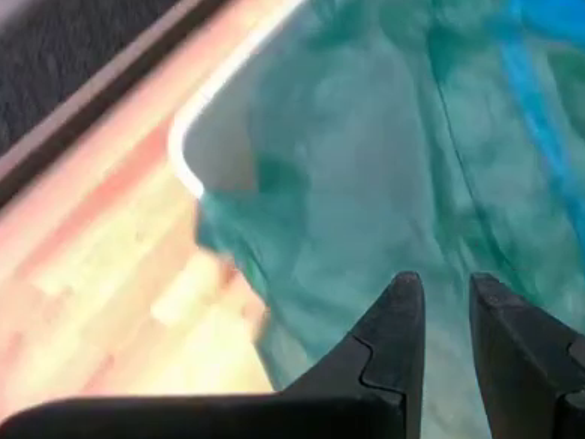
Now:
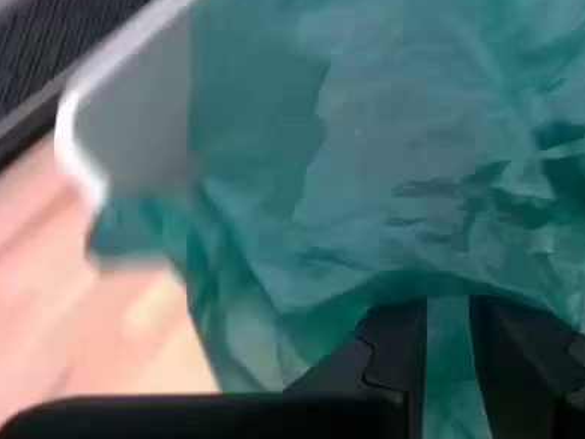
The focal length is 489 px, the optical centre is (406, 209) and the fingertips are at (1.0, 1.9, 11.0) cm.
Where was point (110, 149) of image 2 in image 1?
[203, 165]
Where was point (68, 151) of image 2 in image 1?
[181, 168]
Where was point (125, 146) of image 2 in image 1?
[212, 162]
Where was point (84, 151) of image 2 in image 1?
[190, 168]
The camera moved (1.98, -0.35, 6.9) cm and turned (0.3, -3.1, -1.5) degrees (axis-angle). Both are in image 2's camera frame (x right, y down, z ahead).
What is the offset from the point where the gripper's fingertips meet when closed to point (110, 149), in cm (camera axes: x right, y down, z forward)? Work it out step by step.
Same point in image 1: (203, 165)
Lens distortion: small
Corrected for the turn = (203, 165) rotated by (-0.3, 3.1, 1.5) degrees = (235, 164)
Disparity in x = 235 - 110 = 125 px
Pixels from centre = 235 - 406 = -171 px
Depth = (focal length * move right - pixels from centre * move ahead) / disparity = (489 * 1.98 - (-171) * 6.9) / 125 = (968.22 - (-1179.9)) / 125 = 2148.12 / 125 = 17.2 cm
Right of the camera = (x - centre x) * depth / focal length = (110 - 406) * 17.2 / 489 = -10.4 cm
Down from the camera = (y - centre y) * depth / focal length = (149 - 209) * 17.2 / 489 = -2.1 cm
From the fingertips = (right, down, depth) - fingertips = (-10.4, -2.1, 17.2) - (1.0, 1.9, 11.0) = (-11.4, -4.0, 6.2) cm
Between the fingers? no
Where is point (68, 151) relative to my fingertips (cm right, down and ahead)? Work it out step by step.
Same point in image 1: (181, 168)
Lens distortion: small
Corrected for the turn = (181, 168) rotated by (-0.3, 3.1, 1.5) degrees = (213, 166)
Disparity in x = 213 - 68 = 145 px
Pixels from centre = 213 - 406 = -193 px
Depth = (focal length * move right - pixels from centre * move ahead) / disparity = (489 * 1.98 - (-193) * 6.9) / 145 = (968.22 - (-1331.7)) / 145 = 2299.92 / 145 = 15.9 cm
Right of the camera = (x - centre x) * depth / focal length = (68 - 406) * 15.9 / 489 = -11.0 cm
Down from the camera = (y - centre y) * depth / focal length = (151 - 209) * 15.9 / 489 = -1.9 cm
From the fingertips = (right, down, depth) - fingertips = (-11.0, -1.9, 15.9) - (1.0, 1.9, 11.0) = (-12.0, -3.8, 4.9) cm
Between the fingers? no
